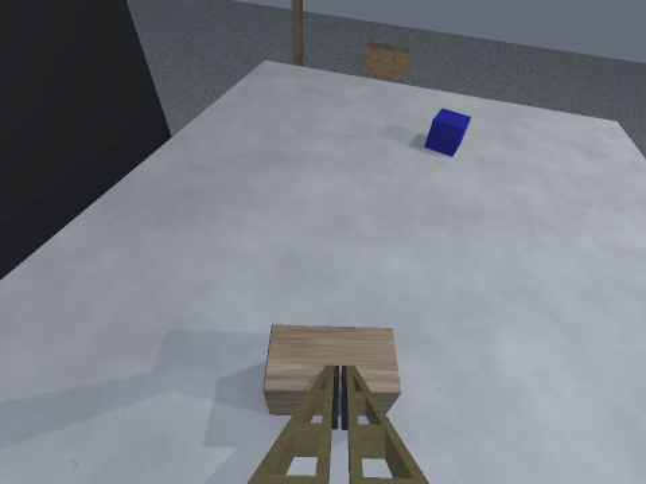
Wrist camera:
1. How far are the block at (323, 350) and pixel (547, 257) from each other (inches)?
8 in
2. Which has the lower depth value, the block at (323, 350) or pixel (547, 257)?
The block at (323, 350)
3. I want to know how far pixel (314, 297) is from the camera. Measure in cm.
21 cm
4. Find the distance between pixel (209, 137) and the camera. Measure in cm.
34 cm
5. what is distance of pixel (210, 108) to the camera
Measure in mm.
386 mm
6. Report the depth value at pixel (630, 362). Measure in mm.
193 mm
